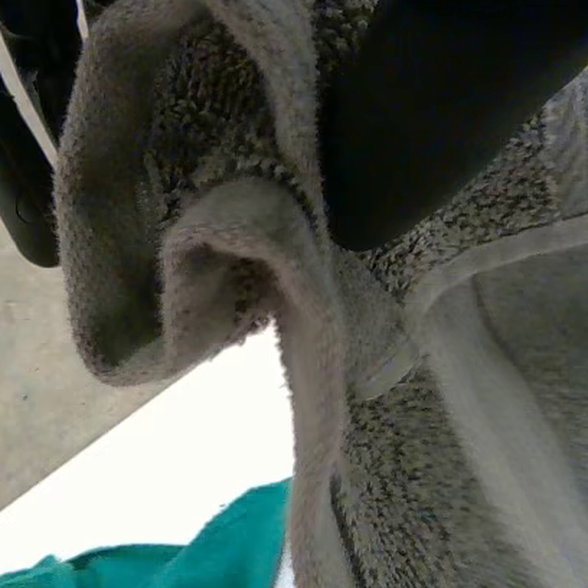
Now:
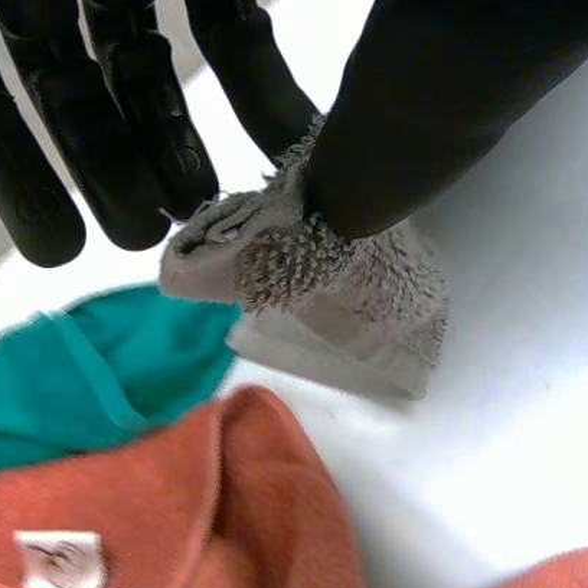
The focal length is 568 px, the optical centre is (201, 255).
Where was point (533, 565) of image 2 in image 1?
out of view
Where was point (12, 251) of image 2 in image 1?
[50, 474]
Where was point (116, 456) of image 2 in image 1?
out of view
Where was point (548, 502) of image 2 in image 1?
out of view
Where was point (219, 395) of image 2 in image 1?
out of view
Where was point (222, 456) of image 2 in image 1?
out of view
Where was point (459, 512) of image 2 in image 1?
out of view
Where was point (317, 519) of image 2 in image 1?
out of view
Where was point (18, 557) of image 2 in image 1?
out of view
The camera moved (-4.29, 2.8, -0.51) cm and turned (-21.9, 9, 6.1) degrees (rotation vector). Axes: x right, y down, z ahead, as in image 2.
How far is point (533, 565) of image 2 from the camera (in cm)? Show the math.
Same point in image 1: out of view, so can't triangulate
Depth by eye ≈ 22.8 cm
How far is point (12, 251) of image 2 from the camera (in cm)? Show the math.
Same point in image 1: (50, 474)
Lens distortion: small
Without the rotation = (50, 474) rotated by (21.9, -9, -6.1) degrees = (-23, 271)
Shift in x = -23 − 12 = -35 px
Pixels from centre = -23 − 201 = -224 px
Depth = (focal length × move right − pixels from centre × move ahead) ÷ shift = (568 × (-4.29) − (-224) × (-0.51)) ÷ (-35) = (-2436.72 − 114.24) ÷ (-35) = -2550.96 ÷ (-35) = 72.9 cm
